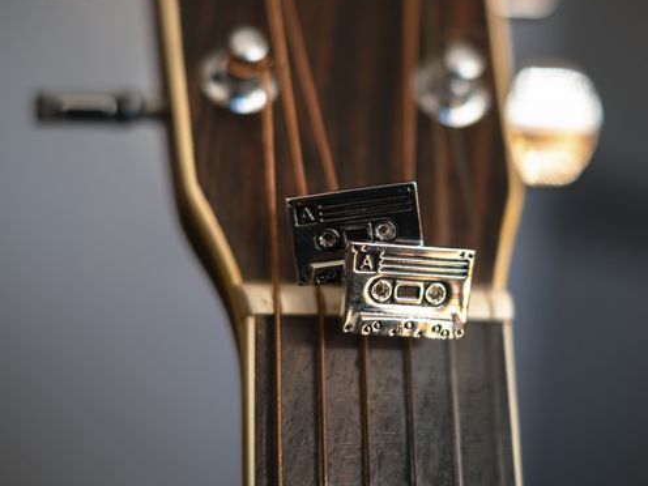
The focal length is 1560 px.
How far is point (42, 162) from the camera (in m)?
0.409
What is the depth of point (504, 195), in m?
0.265
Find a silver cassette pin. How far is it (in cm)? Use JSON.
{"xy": [349, 226], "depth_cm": 21.7}
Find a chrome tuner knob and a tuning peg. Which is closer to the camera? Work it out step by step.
Chrome tuner knob: pixel (551, 124), depth ~ 30.6 cm
Tuning peg: pixel (96, 107), depth ~ 25.9 cm
Comparison: 25.9 < 30.6
Closer to the camera: tuning peg
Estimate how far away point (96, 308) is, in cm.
41.2
